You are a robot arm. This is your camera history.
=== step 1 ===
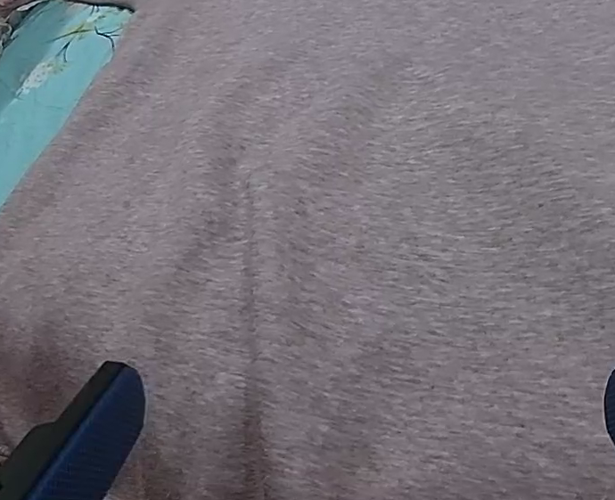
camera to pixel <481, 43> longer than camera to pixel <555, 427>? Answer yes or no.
Yes.

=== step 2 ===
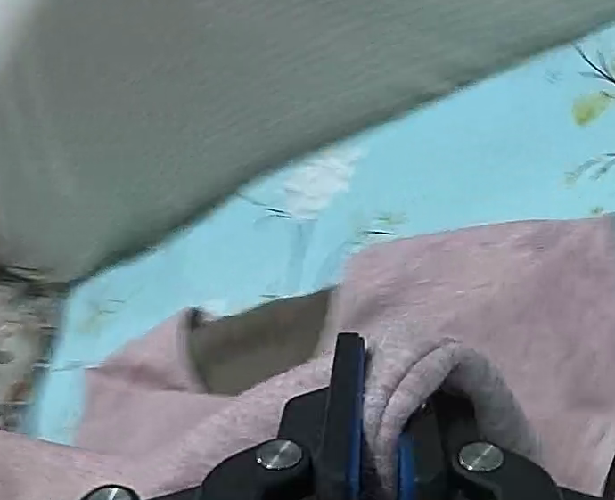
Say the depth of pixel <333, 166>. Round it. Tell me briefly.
Around 45cm.

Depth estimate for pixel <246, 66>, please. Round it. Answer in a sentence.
It's about 44cm away.

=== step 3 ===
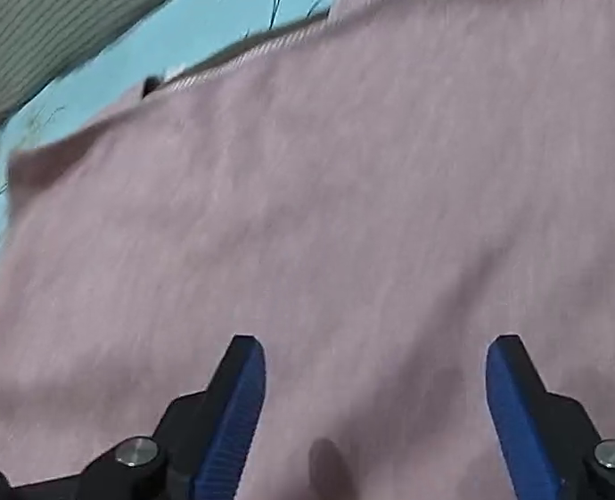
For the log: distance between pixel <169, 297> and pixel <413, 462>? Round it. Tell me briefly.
15cm

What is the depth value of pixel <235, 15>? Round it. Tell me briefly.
About 39cm.

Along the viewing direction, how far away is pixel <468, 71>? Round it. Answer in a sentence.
It's about 21cm away.

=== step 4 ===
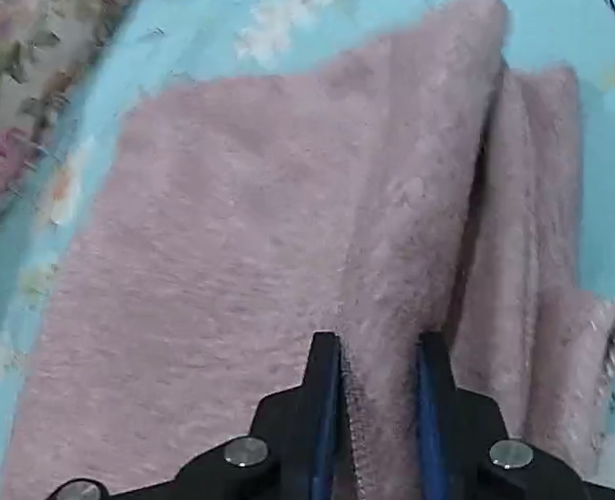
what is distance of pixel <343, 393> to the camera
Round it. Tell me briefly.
Around 11cm.

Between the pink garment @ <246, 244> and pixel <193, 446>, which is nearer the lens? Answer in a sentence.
The nearer one is pixel <193, 446>.

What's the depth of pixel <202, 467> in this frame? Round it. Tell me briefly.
Roughly 8cm.

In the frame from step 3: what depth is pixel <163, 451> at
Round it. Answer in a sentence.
The camera is 8cm from pixel <163, 451>.

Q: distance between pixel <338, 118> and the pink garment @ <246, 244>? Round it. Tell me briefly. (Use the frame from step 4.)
About 6cm apart.

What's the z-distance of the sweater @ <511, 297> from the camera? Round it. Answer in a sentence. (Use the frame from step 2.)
The sweater @ <511, 297> sits about 25cm away.

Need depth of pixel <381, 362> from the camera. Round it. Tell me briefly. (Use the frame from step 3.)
Around 18cm.

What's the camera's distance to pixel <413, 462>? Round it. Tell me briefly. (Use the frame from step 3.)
Looks like 16cm.

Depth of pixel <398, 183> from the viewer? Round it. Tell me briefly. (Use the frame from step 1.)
26cm from the camera.

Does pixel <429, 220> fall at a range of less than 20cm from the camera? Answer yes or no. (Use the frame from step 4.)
Yes.

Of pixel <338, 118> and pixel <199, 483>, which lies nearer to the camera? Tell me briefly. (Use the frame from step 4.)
Going with pixel <199, 483>.

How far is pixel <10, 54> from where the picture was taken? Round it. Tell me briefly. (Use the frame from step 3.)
Maybe 54cm.

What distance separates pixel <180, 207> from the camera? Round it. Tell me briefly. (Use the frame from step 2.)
Roughly 57cm from the viewpoint.

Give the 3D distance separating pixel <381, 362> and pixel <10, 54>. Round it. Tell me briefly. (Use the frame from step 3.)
Approximately 58cm.

